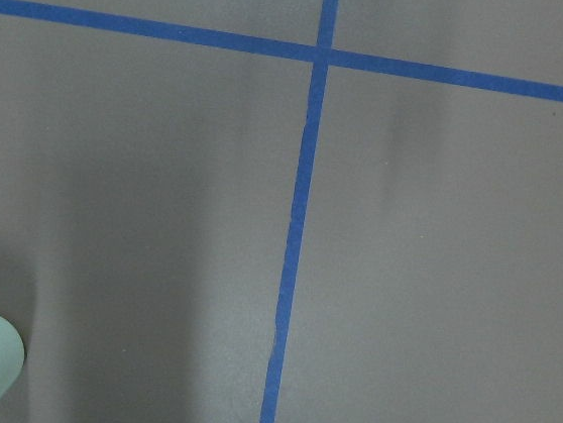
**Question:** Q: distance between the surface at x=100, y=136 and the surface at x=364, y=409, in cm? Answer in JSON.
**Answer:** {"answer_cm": 25.9}

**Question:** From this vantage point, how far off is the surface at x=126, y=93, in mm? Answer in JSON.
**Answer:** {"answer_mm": 303}

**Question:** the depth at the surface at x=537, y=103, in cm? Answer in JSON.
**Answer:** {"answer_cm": 31.3}

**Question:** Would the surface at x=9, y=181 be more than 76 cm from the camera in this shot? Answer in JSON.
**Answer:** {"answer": false}

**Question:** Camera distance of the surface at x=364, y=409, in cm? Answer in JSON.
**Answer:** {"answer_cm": 32.5}

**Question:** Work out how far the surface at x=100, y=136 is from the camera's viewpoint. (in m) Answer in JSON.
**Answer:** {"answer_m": 0.304}

